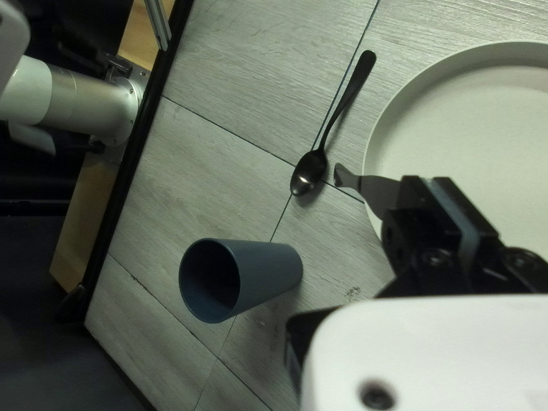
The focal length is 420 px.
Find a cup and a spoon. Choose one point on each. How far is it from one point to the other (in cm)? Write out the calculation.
Cup: pixel (250, 284), depth ≈ 43.7 cm
Spoon: pixel (309, 169), depth ≈ 53.0 cm
Offset across the image ≈ 14.8 cm
Depth offset = 53.0 − 43.7 = 9.3 cm
Straight-line distance = √(offset across the image² + depth offset²) = √(14.8² + 9.3²) = 17.5 cm
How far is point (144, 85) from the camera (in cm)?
72.4
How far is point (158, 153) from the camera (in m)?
0.710
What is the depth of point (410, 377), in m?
0.067
